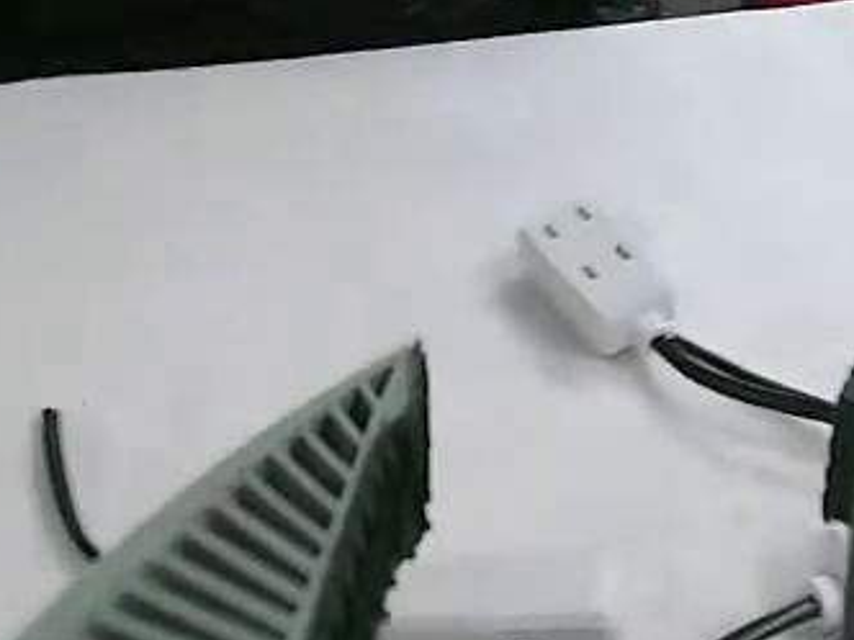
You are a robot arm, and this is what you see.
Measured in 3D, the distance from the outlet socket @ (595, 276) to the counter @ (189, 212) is 14.9 centimetres.
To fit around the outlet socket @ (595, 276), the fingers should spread 3.1 centimetres.
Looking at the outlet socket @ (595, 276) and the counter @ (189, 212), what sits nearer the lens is the outlet socket.
